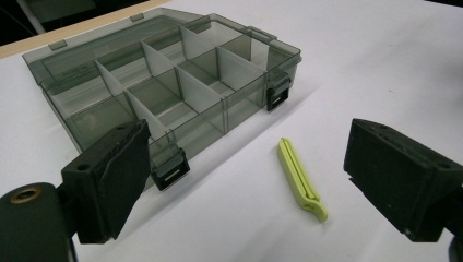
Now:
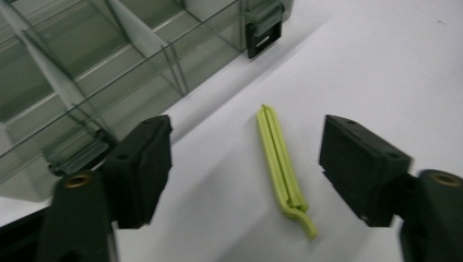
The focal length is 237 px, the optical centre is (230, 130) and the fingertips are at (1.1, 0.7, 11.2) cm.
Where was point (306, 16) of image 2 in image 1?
[303, 86]
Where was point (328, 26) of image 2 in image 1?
[318, 92]
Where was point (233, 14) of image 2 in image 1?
[260, 82]
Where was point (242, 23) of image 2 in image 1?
[265, 88]
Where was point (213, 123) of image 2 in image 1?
[246, 152]
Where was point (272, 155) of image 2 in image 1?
[292, 168]
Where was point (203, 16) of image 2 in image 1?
[233, 85]
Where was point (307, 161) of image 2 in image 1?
[315, 174]
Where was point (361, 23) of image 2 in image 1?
[340, 90]
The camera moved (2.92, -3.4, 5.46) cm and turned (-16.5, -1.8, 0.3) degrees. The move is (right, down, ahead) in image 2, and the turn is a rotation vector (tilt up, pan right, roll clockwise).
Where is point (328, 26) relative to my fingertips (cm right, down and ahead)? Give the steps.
Match in image 1: (318, 92)
Lens distortion: small
With the camera's turn undone = (318, 92) rotated by (16.5, 1.8, -0.3) degrees = (335, 15)
Disparity in y = 15 − 26 = -11 px
Pixels from centre = 15 − 130 = -115 px
Depth = (focal length × move down − pixels from centre × move ahead) ÷ disparity = (237 × (-3.4) − (-115) × 5.46) ÷ (-11) = (-805.8 − (-627.9)) ÷ (-11) = -177.9 ÷ (-11) = 16.2 cm
Right of the camera = (x − centre x) × depth ÷ focal length = (328 − 230) × 16.2 ÷ 237 = 6.7 cm
Down from the camera = (y − centre y) × depth ÷ focal length = (26 − 130) × 16.2 ÷ 237 = -7.1 cm
From the fingertips = (right, down, depth) − fingertips = (6.7, -7.1, 16.2) − (1.1, 0.7, 11.2) = (5.6, -7.8, 5.0) cm
Between the fingers? no
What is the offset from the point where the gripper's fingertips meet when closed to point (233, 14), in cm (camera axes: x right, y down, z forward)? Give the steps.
Match in image 1: (260, 82)
Lens distortion: small
With the camera's turn undone = (260, 82) rotated by (16.5, 1.8, -0.3) degrees = (271, 4)
Disparity in x = 271 − 233 = 38 px
Pixels from centre = 271 − 230 = 41 px
Depth = (focal length × move right − pixels from centre × move ahead) ÷ disparity = (237 × 2.92 − 41 × 5.46) ÷ 38 = (692.04 − 223.86) ÷ 38 = 468.18 ÷ 38 = 12.3 cm
Right of the camera = (x − centre x) × depth ÷ focal length = (233 − 230) × 12.3 ÷ 237 = 0.2 cm
Down from the camera = (y − centre y) × depth ÷ focal length = (14 − 130) × 12.3 ÷ 237 = -6.0 cm
From the fingertips = (right, down, depth) − fingertips = (0.2, -6.0, 12.3) − (1.1, 0.7, 11.2) = (-0.9, -6.7, 1.1) cm
Between the fingers? no
